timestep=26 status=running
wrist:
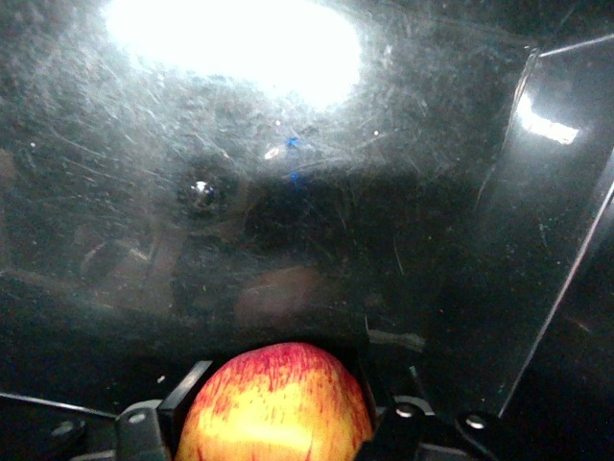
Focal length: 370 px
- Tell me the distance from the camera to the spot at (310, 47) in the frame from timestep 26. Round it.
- 5 inches
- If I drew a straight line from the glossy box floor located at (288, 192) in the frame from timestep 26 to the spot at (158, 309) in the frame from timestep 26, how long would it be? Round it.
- 3 inches
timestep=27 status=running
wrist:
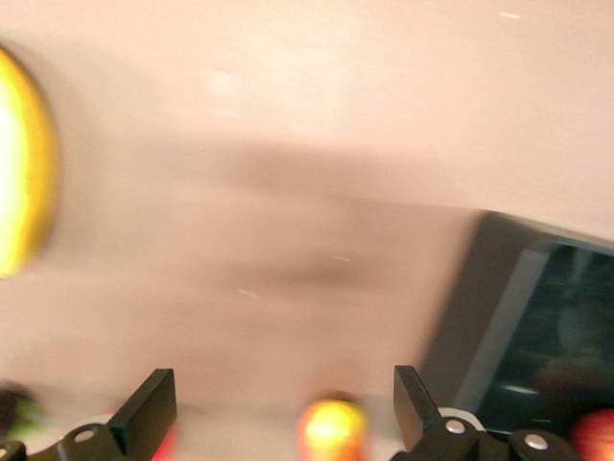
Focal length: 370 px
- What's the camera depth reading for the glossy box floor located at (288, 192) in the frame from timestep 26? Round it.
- 5 inches
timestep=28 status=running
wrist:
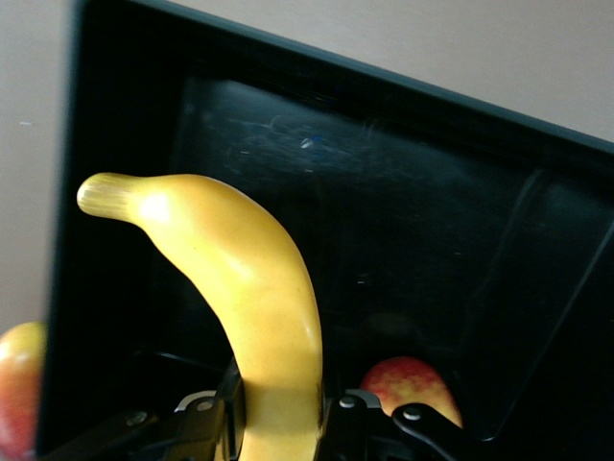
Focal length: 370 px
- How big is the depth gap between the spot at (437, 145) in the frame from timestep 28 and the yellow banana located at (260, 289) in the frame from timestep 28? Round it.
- 4 inches
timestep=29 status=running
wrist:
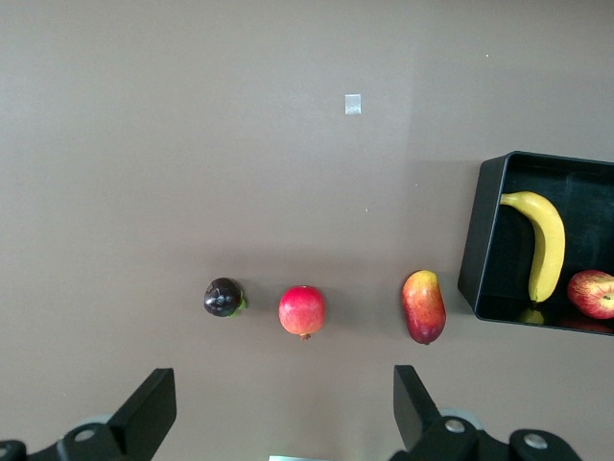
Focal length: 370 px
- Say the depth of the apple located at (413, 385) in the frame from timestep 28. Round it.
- 10 inches
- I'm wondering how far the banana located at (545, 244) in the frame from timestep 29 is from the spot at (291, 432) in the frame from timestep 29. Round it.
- 22 inches
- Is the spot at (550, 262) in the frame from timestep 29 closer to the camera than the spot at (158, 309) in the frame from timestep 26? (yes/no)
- no
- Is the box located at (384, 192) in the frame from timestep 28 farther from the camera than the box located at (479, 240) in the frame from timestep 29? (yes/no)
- no
